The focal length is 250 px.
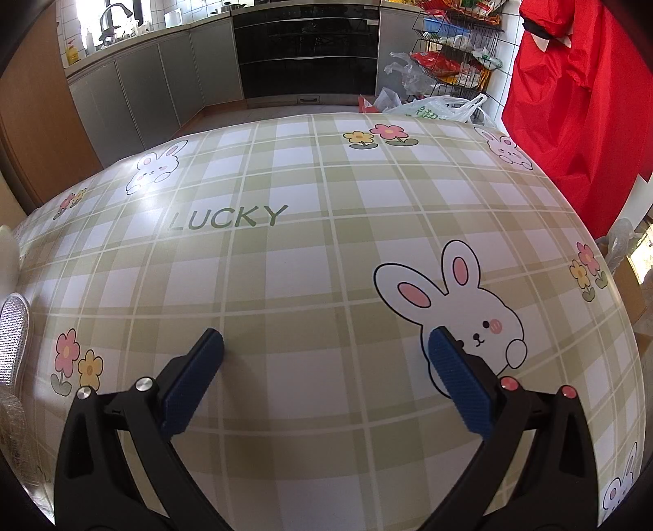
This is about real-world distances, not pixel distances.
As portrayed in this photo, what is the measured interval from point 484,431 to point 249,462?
0.09 meters

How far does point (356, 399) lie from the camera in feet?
0.33

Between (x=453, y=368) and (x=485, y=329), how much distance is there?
52 millimetres

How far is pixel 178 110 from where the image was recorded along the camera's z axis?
1147 millimetres

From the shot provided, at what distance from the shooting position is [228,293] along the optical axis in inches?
5.19

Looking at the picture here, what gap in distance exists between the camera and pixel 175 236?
6.23 inches

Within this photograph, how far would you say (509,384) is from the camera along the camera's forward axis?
58 mm

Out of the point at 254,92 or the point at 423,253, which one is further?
the point at 254,92

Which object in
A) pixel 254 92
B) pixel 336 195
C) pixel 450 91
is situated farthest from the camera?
pixel 254 92

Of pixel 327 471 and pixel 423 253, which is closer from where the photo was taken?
pixel 327 471

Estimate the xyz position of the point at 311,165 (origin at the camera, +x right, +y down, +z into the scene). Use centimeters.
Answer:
(-1.3, -8.2, 20.2)

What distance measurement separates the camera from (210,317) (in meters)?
0.12

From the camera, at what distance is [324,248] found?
5.86 inches

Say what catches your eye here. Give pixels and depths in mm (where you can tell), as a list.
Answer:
- wire rack (453, 52)
- tablecloth (285, 266): 142 mm

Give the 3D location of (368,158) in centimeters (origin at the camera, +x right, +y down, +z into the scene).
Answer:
(3.7, -9.2, 20.7)

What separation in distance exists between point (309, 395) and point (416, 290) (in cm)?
7.7

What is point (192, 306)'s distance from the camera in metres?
0.13
